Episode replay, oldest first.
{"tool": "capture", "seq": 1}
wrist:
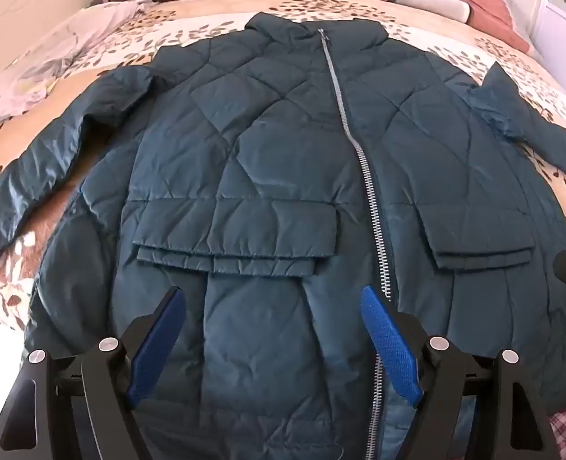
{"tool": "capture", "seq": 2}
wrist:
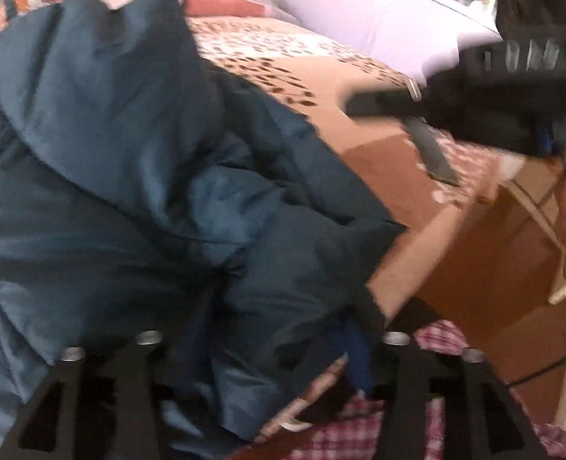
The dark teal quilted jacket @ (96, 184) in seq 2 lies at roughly 93 mm from the camera.
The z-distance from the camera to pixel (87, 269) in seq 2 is 85 mm.
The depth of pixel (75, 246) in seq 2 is 85 mm.
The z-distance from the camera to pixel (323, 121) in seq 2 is 382 mm.
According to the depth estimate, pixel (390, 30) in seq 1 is 486 mm from the camera.
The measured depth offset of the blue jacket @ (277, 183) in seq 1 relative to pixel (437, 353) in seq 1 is 145 mm.
